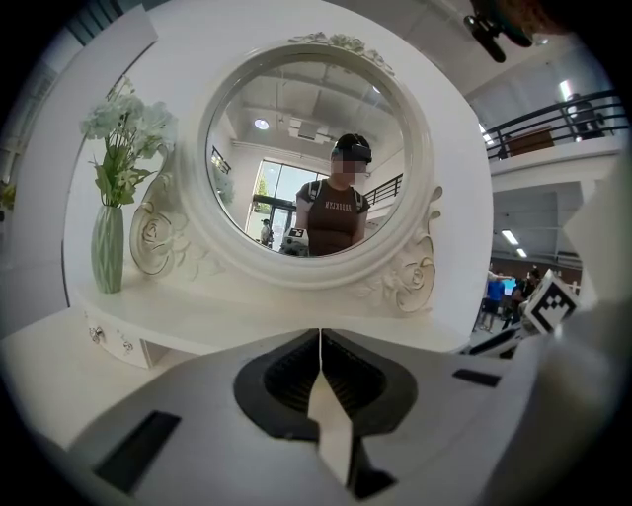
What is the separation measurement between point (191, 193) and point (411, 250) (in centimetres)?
41.8

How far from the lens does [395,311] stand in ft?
0.938

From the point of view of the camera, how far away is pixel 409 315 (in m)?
0.291

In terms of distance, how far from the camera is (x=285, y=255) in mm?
238

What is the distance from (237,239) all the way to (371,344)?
0.217 m

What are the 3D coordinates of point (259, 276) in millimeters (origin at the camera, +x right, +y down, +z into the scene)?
(-91, 34, 221)

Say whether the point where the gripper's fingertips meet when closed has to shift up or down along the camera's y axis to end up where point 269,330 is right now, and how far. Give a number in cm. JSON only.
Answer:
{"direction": "down", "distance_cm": 5.0}

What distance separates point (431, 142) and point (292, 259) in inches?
16.77

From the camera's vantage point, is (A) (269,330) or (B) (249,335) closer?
(B) (249,335)

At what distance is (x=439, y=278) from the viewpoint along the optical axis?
31.5cm

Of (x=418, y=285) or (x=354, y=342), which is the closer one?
(x=354, y=342)

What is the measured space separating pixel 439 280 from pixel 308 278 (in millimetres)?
337

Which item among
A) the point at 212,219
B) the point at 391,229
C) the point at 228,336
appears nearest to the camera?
the point at 228,336

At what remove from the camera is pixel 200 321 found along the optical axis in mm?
154

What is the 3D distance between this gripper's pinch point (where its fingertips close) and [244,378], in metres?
0.074

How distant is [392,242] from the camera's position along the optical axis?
25.8cm

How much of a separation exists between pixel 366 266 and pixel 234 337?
224 millimetres

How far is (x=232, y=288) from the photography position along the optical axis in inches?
8.87

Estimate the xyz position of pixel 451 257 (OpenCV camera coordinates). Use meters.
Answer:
(0.363, 0.009, 0.325)

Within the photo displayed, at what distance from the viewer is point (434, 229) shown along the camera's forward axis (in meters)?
0.291

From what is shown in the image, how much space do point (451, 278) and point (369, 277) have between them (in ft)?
0.944

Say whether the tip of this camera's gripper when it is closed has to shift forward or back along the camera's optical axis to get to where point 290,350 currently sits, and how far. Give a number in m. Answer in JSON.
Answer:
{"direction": "back", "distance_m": 0.038}

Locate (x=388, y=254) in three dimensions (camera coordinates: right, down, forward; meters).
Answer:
(0.130, 0.001, 0.259)

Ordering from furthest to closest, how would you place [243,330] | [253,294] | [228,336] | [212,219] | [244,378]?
[253,294]
[212,219]
[243,330]
[228,336]
[244,378]

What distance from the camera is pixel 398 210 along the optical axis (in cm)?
28.1

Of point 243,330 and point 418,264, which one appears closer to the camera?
point 243,330

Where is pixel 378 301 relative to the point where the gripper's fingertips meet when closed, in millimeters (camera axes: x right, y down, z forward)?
(113, 42, 169)
